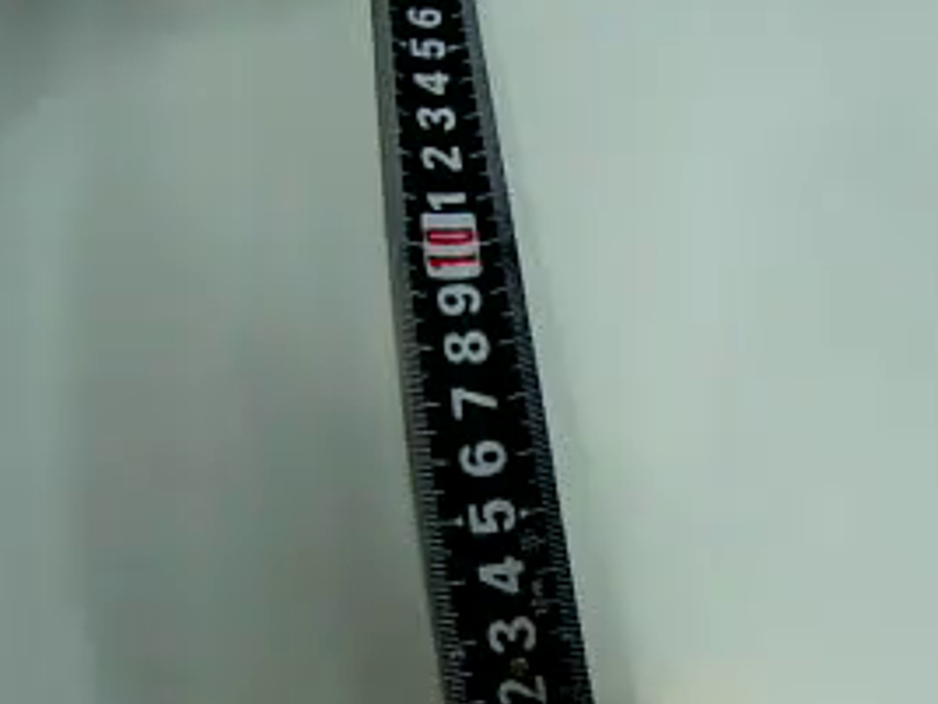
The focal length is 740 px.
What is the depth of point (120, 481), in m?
0.14
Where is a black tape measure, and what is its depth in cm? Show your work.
Position in the image: (498, 579)
Edges: (400, 346), (528, 328)
Size in pixels = √((528 − 400)² + (346 − 328)²) = 129 px
Actual size ≈ 2.2 cm
Distance from the camera = focal length × actual size ÷ size in pixels = 740 × 2.2 ÷ 129 = 12.6 cm
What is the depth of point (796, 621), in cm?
12.8
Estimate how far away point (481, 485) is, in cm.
11.9
